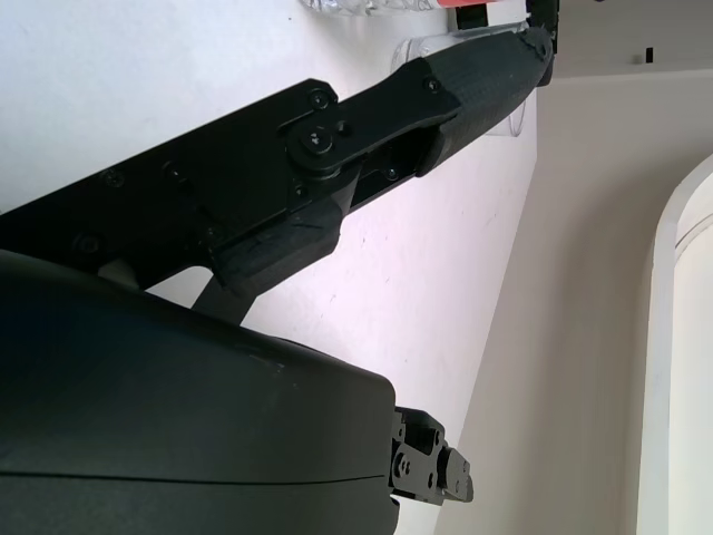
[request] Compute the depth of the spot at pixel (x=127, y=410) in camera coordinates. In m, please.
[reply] 0.053
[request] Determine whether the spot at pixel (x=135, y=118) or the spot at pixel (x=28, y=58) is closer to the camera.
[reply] spot at pixel (x=28, y=58)
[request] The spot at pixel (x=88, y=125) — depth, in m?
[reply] 0.128
